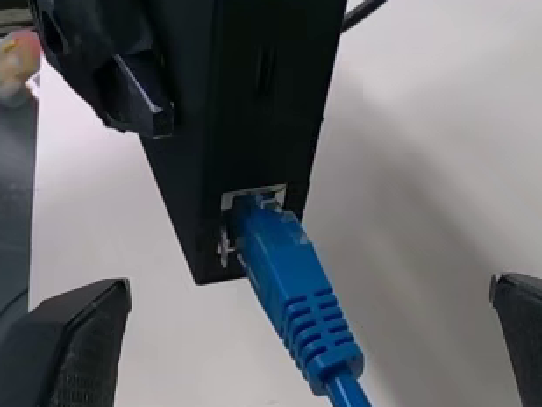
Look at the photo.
which is deeper the spot at [46, 174] or the spot at [397, 307]
A. the spot at [46, 174] B. the spot at [397, 307]
A
Between the spot at [397, 307] and the spot at [48, 149], what's the distance?
A. 39.3 cm B. 26.2 cm
B
Any idea how far the spot at [286, 260] is from the spot at [511, 321]?
A. 2.1 cm B. 1.1 cm C. 3.9 cm D. 0.6 cm
C
From where this photo was taken, how far away is the spot at [286, 260]?
A. 12.1 cm B. 6.4 cm
A
Can you tell me whether the spot at [48, 149] or the spot at [256, 21] is closer to the camera?
A. the spot at [48, 149] B. the spot at [256, 21]
B
Hey, which is nearer the camera, the spot at [511, 321] or the spot at [500, 225]?
A. the spot at [511, 321] B. the spot at [500, 225]
A
Let me check the distance from the spot at [500, 225] to the spot at [256, 21].
A. 17.9 cm B. 11.6 cm C. 27.5 cm
A
